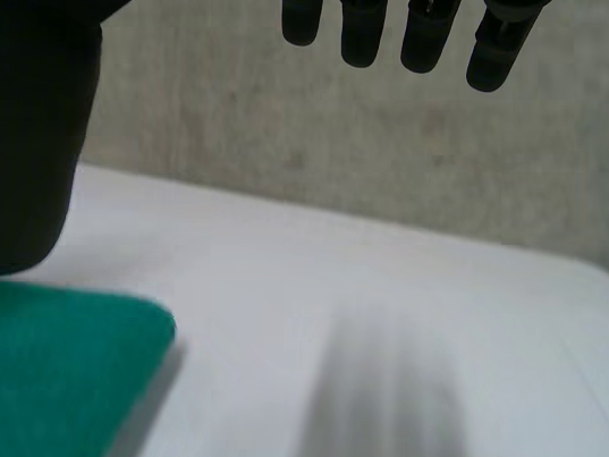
In this image, the depth of the surface at <238, 189> is roughly 28.2 in.
Looking at the cloth located at <23, 386> and the surface at <563, 5>, the camera sits closer to the cloth located at <23, 386>.
The surface at <432, 396> appears at a camera distance of 11.8 in.
The segment joining the cloth located at <23, 386> and the surface at <563, 5> has a length of 26.2 in.
Along the camera's viewing axis, the surface at <104, 64> is 27.8 in out.
In this image, the depth of the surface at <395, 19> is roughly 23.5 in.
